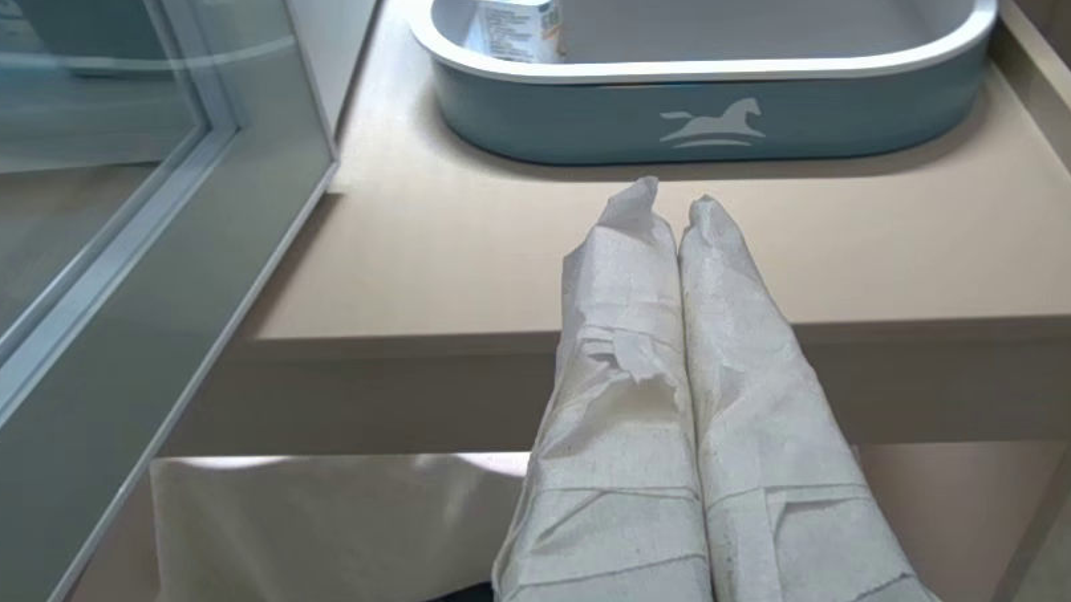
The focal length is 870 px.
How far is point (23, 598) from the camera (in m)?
0.27
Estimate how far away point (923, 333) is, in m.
0.40
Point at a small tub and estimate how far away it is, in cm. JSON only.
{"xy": [782, 1], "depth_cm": 63.8}
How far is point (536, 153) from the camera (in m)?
0.50
